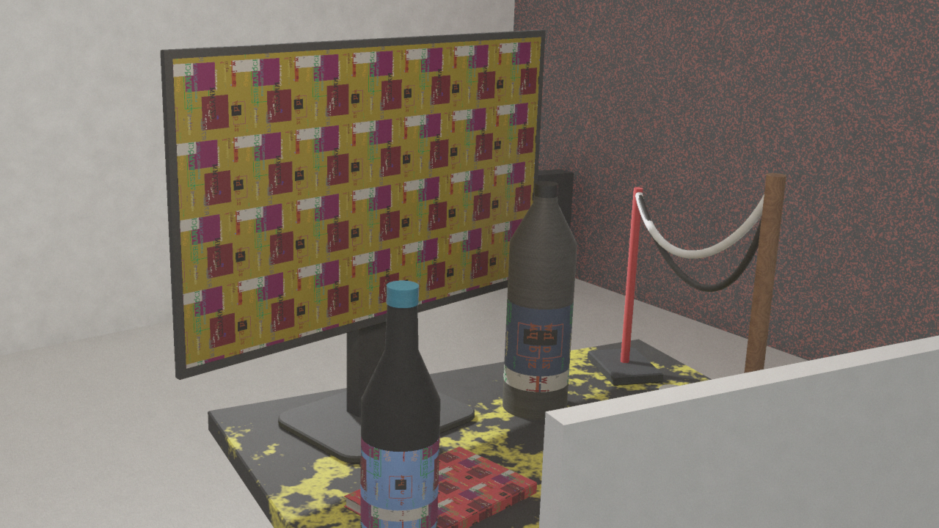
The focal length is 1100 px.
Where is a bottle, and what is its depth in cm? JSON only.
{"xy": [400, 425], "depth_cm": 102.3}
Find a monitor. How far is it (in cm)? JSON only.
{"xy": [342, 196], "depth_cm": 131.5}
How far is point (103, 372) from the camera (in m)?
3.482
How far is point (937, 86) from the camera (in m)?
3.274
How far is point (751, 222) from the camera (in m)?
1.250
